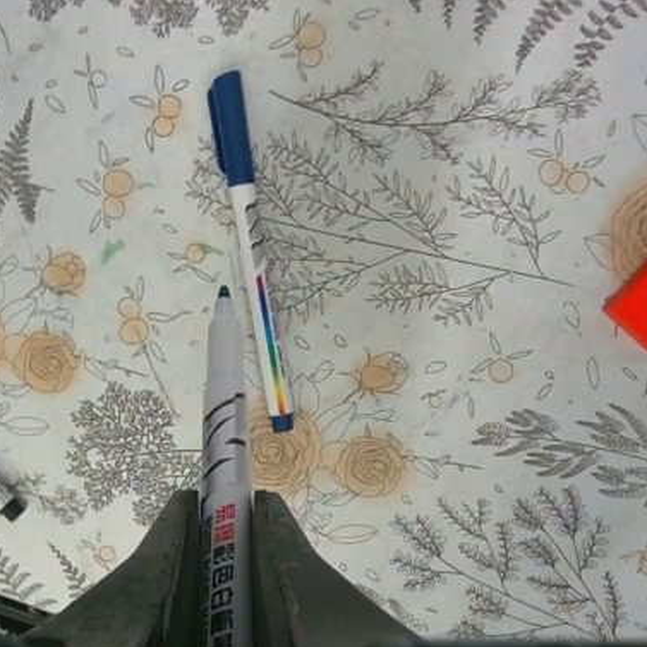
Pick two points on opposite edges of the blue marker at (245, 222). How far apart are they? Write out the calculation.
Real size ~ 14.0 cm
Edges: (222, 76), (278, 432)
Apparent size = sqrt((278 - 222)**2 + (432 - 76)**2) = 360 px
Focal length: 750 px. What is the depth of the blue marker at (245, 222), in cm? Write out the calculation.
Distance from the camera = focal length * real size / apparent size = 750 * 14.0 / 360 = 29.2 cm
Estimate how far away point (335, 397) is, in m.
0.309
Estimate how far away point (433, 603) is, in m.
0.319
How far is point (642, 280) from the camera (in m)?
0.272
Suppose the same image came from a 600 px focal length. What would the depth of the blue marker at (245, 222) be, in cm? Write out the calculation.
Distance from the camera = focal length * real size / apparent size = 600 * 14.0 / 360 = 23.3 cm
